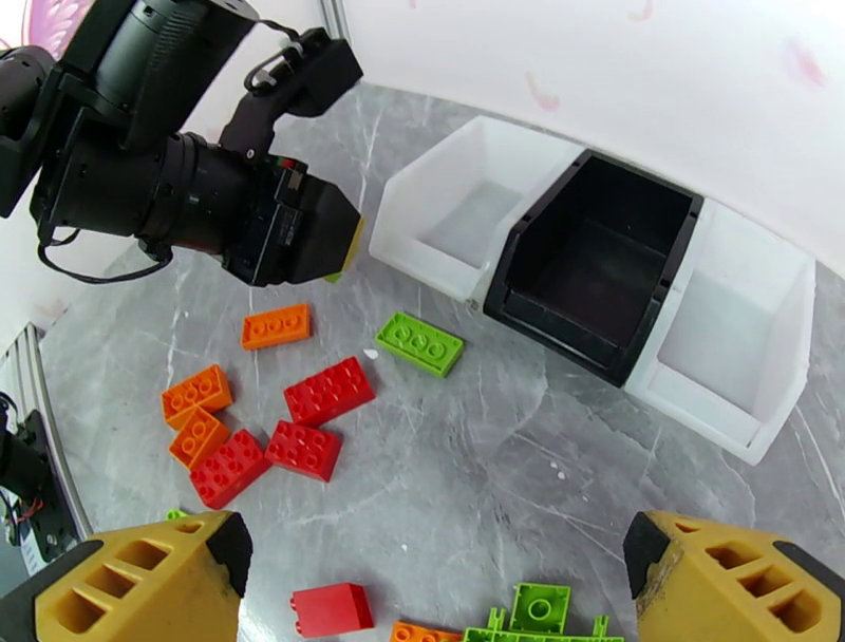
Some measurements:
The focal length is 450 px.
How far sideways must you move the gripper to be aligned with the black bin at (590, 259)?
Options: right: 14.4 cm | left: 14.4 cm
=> right: 14.4 cm
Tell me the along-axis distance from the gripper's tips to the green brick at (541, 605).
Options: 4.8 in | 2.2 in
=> 2.2 in
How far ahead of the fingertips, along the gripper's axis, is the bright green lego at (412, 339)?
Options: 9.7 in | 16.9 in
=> 9.7 in
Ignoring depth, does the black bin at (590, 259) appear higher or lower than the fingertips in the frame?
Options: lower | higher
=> higher
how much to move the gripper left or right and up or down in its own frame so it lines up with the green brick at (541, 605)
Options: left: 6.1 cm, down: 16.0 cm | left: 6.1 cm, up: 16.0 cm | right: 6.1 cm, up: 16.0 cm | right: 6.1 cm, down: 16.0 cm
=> right: 6.1 cm, down: 16.0 cm
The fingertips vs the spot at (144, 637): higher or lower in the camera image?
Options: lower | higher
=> higher
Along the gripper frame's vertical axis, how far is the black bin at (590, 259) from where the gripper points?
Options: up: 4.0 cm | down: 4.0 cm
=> down: 4.0 cm
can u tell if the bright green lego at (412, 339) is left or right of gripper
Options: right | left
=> left
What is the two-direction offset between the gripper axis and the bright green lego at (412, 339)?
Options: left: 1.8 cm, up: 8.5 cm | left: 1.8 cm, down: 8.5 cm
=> left: 1.8 cm, down: 8.5 cm
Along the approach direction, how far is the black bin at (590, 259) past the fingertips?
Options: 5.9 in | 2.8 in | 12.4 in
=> 12.4 in
